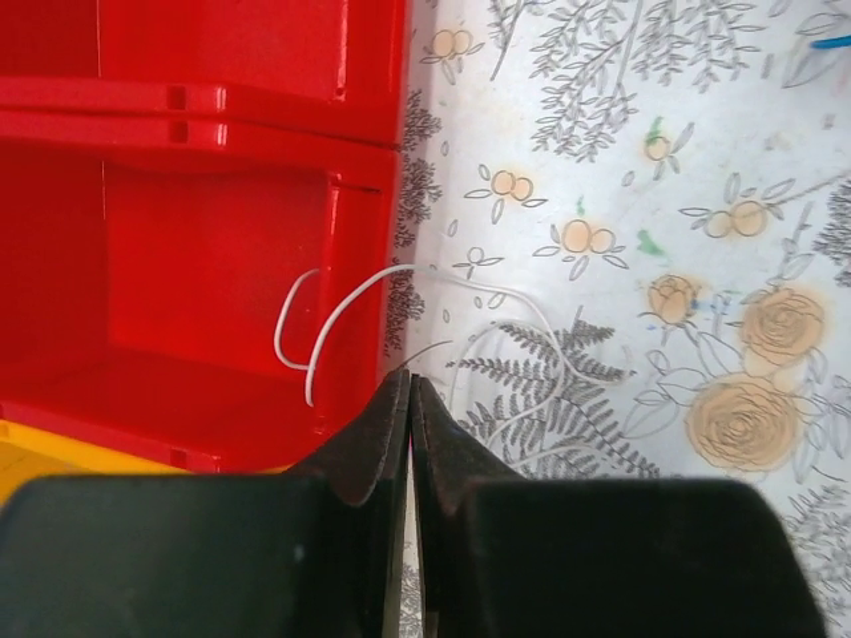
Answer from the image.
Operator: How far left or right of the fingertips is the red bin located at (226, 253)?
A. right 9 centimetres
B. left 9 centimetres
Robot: B
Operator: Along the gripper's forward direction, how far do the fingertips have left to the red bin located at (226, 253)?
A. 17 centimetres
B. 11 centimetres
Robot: B
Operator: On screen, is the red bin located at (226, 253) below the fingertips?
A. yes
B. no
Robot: B
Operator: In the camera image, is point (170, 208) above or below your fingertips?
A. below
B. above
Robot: B
